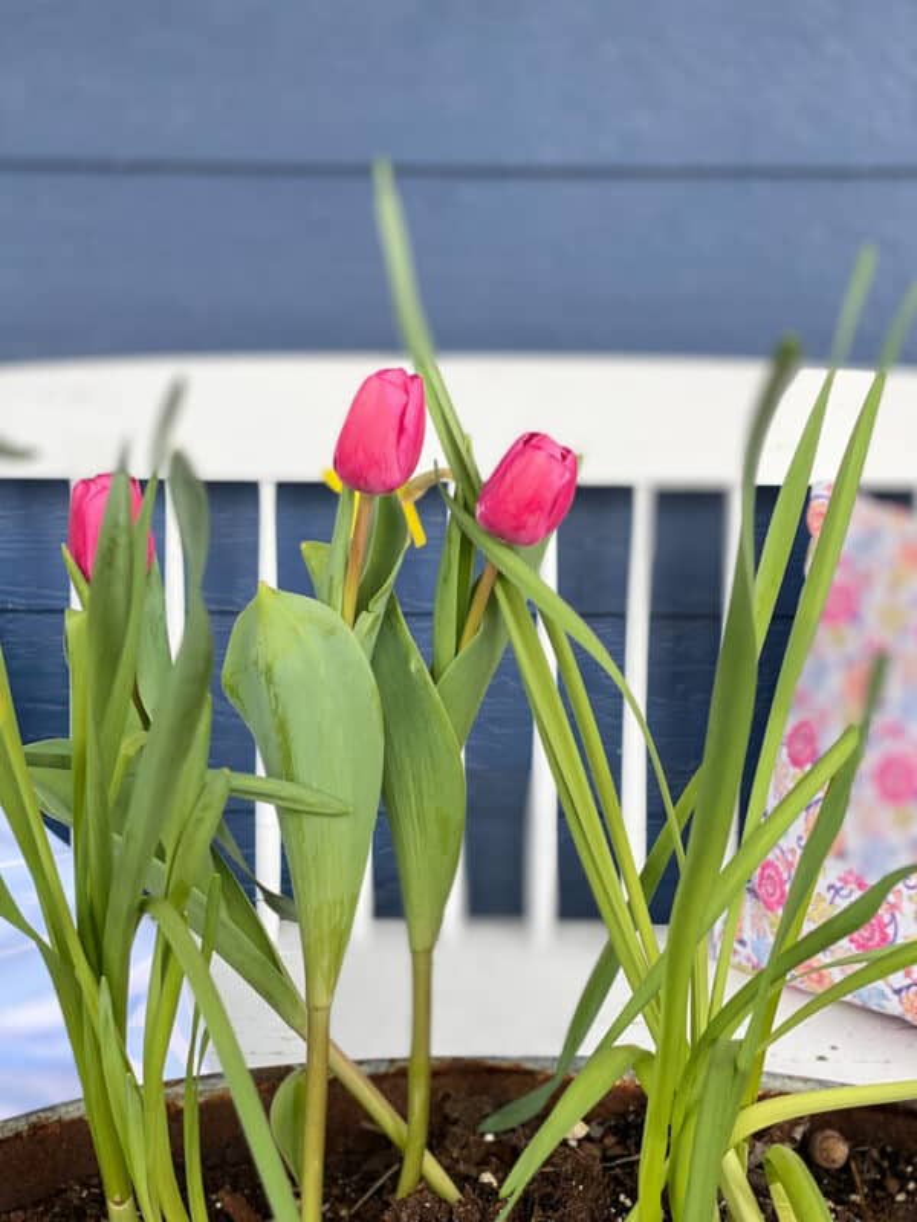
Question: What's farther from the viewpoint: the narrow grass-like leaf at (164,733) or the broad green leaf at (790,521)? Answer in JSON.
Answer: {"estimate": "broad green leaf"}

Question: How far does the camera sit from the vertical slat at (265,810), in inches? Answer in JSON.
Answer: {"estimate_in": 62.1}

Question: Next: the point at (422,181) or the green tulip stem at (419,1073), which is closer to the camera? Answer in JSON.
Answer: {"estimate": "green tulip stem at (419,1073)"}

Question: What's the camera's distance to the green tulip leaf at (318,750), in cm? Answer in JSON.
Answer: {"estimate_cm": 77.3}

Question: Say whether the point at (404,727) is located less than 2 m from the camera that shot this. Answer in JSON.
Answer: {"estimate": true}

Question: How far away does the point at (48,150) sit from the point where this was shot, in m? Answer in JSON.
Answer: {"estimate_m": 2.115}

